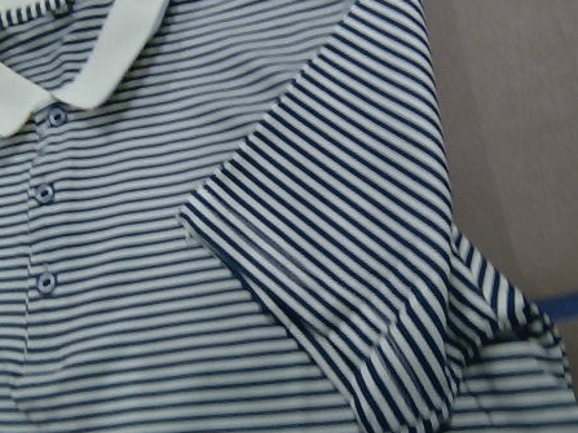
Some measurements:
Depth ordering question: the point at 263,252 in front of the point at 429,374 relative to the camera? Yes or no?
No.

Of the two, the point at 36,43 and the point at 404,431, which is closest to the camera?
The point at 404,431.

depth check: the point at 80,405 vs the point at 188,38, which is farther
The point at 188,38.

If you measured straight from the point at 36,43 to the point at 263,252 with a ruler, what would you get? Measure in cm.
22.0 cm.

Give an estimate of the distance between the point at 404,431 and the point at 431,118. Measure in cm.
13.2 cm.

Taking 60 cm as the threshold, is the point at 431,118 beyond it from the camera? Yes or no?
No.

